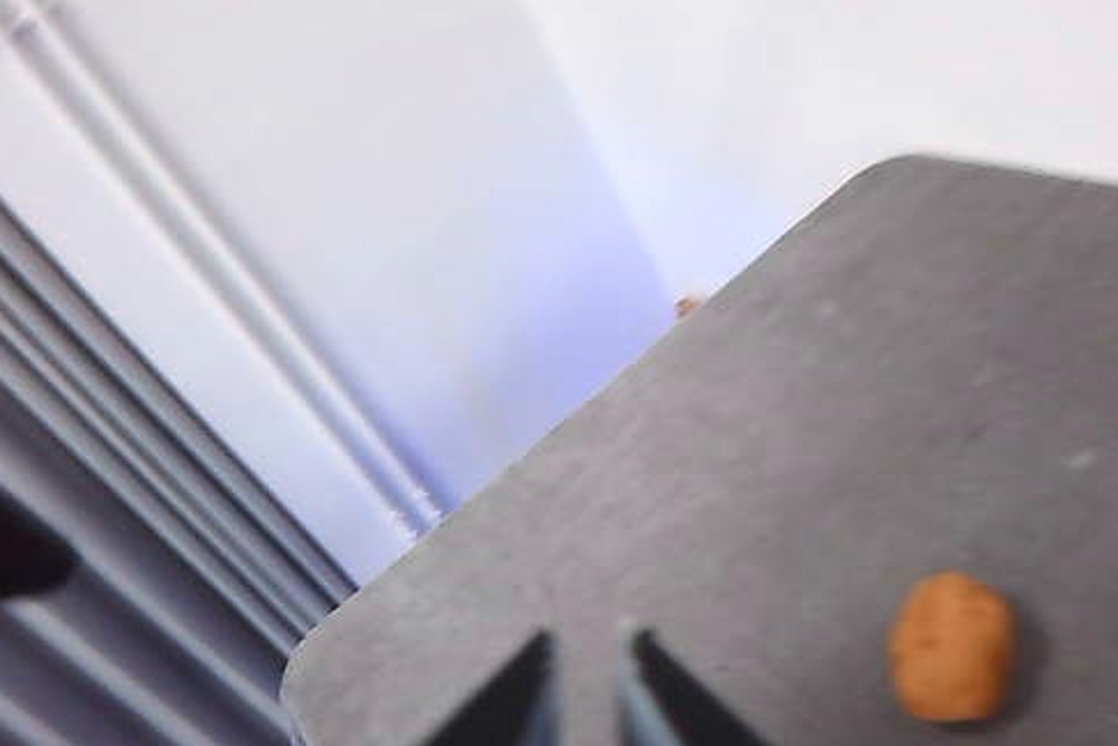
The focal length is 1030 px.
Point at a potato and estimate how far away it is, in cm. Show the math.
Pixel: (953, 641)
Edge pixels: (951, 572), (951, 721)
Size in pixels = 721 - 572 = 149 px
Actual size ≈ 8.6 cm
Distance from the camera = focal length × actual size / size in pixels = 1030 × 8.6 / 149 = 59.4 cm
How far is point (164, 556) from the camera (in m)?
1.491
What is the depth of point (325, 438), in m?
1.432
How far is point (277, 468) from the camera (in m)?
1.444
